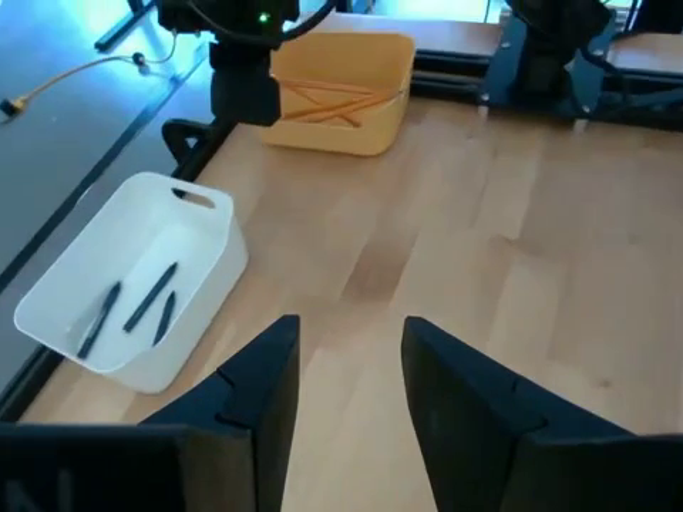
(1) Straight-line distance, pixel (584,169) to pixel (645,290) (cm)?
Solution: 15.0 centimeters
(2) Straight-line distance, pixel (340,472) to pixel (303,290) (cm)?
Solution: 17.4 centimeters
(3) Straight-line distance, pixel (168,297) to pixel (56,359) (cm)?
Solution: 12.6 centimeters
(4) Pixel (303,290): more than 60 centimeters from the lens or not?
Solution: no
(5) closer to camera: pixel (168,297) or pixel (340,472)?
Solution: pixel (340,472)
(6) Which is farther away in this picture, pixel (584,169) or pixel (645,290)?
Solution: pixel (584,169)
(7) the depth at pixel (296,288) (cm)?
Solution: 46.8 centimeters
